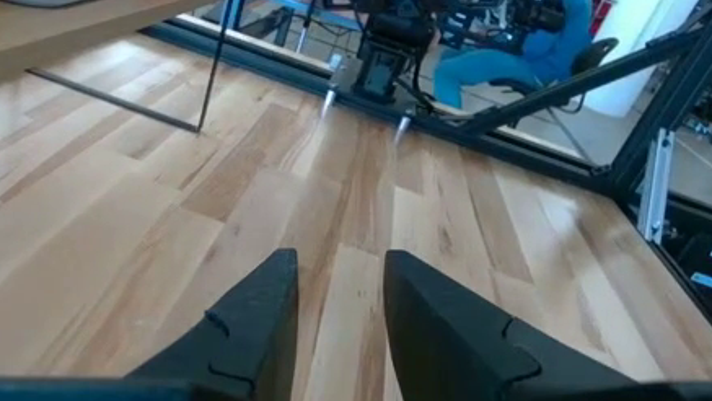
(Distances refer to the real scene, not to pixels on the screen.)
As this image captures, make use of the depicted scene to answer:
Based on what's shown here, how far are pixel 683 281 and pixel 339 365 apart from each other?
0.469m

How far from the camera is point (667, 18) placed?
11.051 feet

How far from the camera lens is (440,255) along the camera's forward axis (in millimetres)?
472

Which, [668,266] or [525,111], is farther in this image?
[525,111]

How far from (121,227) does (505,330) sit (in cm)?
33.1

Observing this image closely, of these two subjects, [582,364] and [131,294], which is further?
[131,294]

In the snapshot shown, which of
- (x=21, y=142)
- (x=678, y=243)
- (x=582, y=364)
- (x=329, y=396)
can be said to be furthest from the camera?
(x=678, y=243)

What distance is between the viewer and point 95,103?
489 millimetres

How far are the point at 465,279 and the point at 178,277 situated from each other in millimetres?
237

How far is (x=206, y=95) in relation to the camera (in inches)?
21.91

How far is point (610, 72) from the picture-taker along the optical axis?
71.2 cm

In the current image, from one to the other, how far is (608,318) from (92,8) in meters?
0.461

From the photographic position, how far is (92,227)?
0.339 metres

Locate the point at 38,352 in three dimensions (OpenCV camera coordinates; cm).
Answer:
(-15.8, 7.6, 24.8)

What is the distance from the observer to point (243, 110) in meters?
0.601

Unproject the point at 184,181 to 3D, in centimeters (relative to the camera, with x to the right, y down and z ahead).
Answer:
(-14.3, -1.6, 42.8)

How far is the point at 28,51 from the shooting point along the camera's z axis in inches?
7.86

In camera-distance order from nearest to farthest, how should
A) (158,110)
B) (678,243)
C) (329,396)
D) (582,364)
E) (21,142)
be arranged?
(582,364)
(329,396)
(21,142)
(158,110)
(678,243)

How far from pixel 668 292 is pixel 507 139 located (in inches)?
12.16

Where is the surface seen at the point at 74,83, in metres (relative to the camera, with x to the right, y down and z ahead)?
(-0.288, -0.119, 0.508)

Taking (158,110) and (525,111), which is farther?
(525,111)

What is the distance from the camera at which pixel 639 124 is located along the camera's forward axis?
0.752 meters
